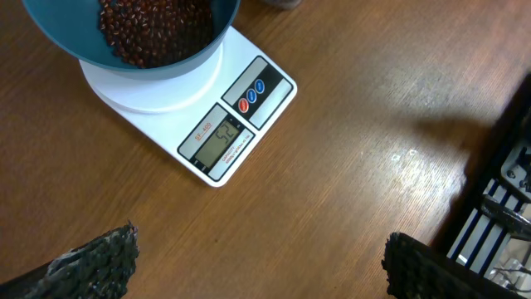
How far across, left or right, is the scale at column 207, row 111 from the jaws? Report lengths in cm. 6.2 left
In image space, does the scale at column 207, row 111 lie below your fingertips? no
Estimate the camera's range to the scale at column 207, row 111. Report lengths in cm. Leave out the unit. 28.9
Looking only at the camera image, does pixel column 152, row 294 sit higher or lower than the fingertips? lower
